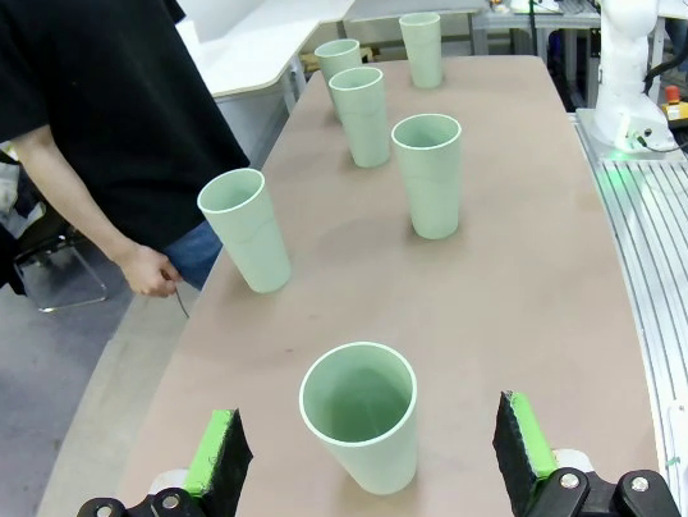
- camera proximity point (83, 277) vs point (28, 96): point (28, 96)
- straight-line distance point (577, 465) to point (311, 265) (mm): 591
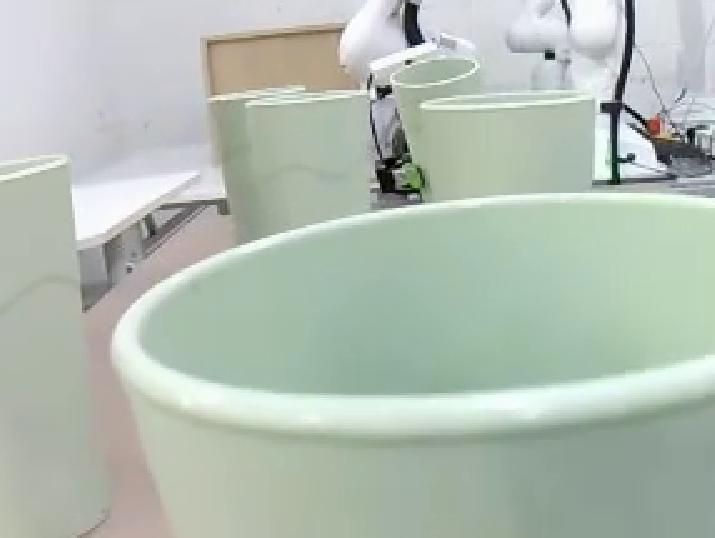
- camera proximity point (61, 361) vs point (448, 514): point (448, 514)
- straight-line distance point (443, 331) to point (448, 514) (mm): 66
